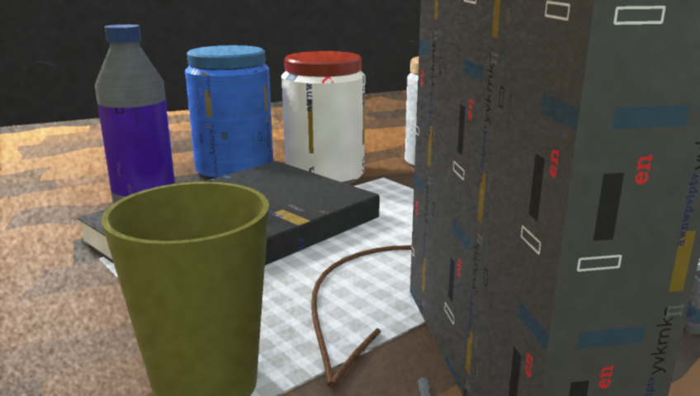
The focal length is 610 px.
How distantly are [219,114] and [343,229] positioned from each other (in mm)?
200

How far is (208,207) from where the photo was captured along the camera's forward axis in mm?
348

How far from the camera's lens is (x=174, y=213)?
345mm

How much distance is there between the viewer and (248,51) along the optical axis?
65.0cm

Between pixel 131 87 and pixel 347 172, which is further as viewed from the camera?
pixel 347 172

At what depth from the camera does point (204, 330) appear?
29.6 cm

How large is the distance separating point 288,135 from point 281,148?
0.468 ft

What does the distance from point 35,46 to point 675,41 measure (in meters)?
0.894

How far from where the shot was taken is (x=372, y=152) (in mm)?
774

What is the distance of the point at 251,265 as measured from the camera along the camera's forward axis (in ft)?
0.985

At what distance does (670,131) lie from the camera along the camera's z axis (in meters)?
0.208

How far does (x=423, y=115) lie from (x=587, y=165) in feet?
0.590

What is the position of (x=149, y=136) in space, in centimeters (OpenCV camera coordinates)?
(-18.7, -5.8, 57.4)

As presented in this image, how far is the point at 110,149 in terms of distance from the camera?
22.69 inches

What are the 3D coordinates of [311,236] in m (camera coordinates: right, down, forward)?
(-0.032, 0.032, 0.514)

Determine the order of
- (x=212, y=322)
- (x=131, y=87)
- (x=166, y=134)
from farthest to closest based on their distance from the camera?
(x=166, y=134)
(x=131, y=87)
(x=212, y=322)

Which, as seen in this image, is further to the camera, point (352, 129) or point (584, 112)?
point (352, 129)

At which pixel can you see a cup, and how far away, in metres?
(193,283), 0.283 metres
